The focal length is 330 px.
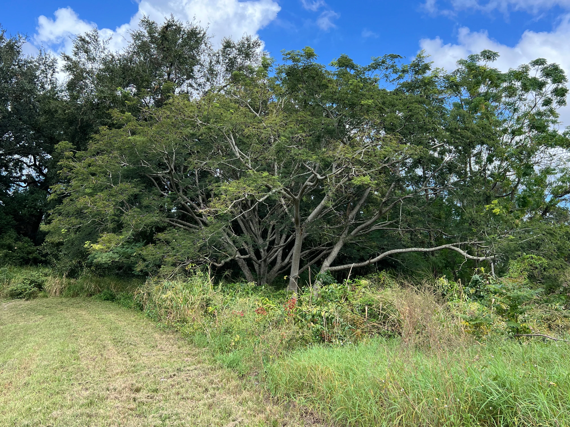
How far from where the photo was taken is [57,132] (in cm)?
1638

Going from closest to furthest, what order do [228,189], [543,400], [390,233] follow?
1. [543,400]
2. [228,189]
3. [390,233]

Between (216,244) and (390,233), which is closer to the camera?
(216,244)

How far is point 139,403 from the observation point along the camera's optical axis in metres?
3.37

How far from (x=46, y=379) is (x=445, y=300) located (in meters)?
5.66

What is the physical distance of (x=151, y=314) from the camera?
761 centimetres

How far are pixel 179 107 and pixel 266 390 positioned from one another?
929cm

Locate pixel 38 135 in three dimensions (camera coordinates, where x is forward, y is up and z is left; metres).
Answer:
(16.81, 3.97, 12.48)

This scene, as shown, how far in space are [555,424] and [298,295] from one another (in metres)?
4.56

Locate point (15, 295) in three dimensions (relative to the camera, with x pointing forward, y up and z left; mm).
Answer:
(10602, -2634, 8630)

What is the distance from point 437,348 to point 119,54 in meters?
19.2

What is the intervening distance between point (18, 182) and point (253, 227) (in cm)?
1494

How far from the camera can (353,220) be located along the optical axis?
12.3 metres

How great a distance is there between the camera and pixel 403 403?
2.58m

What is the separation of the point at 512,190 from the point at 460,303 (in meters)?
11.1

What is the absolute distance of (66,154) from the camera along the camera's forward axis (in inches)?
481

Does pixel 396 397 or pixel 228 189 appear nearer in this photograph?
pixel 396 397

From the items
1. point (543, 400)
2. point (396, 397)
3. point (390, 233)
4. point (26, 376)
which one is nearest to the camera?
point (543, 400)

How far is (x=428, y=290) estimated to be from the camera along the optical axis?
5.29 metres

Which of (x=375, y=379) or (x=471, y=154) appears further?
(x=471, y=154)

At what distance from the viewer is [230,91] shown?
1210cm

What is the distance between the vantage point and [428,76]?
10.4 m

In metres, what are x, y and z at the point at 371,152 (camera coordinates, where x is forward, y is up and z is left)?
(8.77, 1.61, -2.28)
